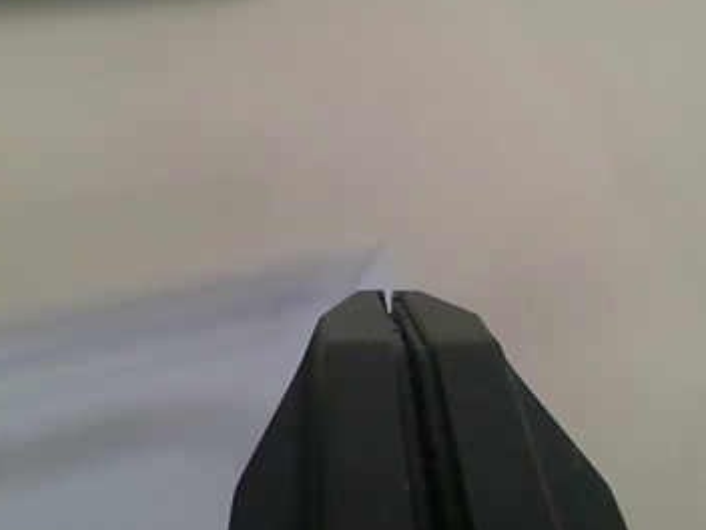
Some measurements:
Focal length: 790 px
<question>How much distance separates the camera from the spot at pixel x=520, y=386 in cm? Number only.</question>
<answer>7.4</answer>
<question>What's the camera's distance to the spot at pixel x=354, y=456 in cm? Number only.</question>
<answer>6.3</answer>
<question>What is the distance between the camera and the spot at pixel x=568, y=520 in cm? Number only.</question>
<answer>6.3</answer>
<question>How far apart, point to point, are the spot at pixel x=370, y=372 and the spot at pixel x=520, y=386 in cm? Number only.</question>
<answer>1.4</answer>
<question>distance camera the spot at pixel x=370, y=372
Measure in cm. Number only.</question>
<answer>7.2</answer>
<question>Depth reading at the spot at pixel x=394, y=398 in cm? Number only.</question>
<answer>7.0</answer>
